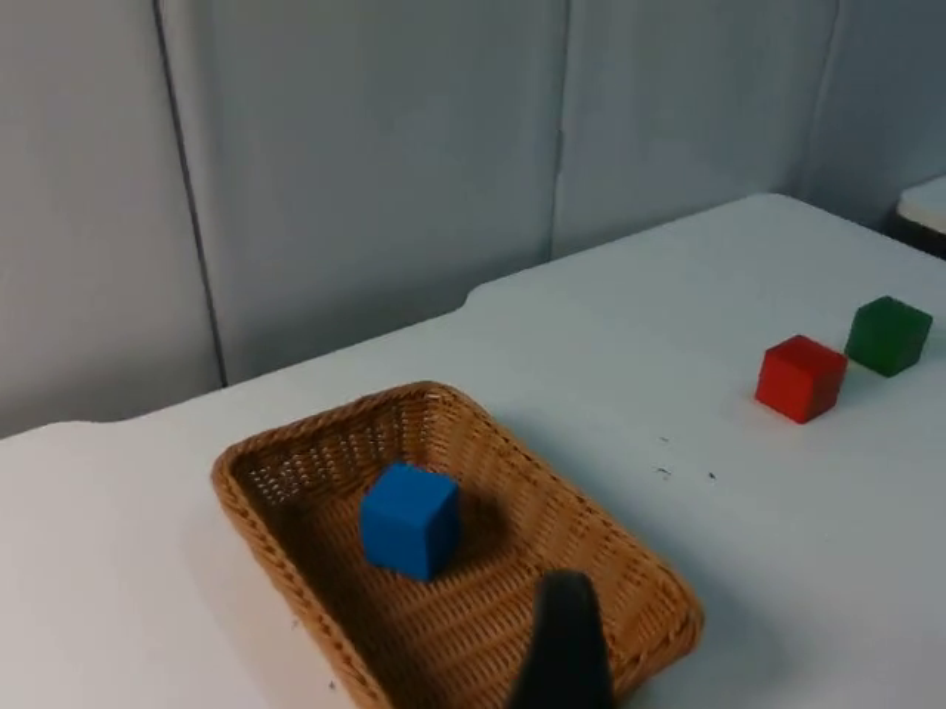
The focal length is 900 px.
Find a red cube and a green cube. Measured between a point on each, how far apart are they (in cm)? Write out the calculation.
Red cube: at (798, 380), depth: about 75.5 cm
Green cube: at (890, 334), depth: about 81.9 cm
Gap across the image: about 11.1 cm
Depth gap = 81.9 - 75.5 = 6.4 cm
Straight-line distance = sqrt(gap across the image^2 + depth gap^2) = sqrt(11.1^2 + 6.4^2) = 12.8 cm
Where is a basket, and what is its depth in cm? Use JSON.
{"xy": [371, 406], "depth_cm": 66.5}
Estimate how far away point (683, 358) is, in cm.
85.1
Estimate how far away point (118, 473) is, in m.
0.696
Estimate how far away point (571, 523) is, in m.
0.582
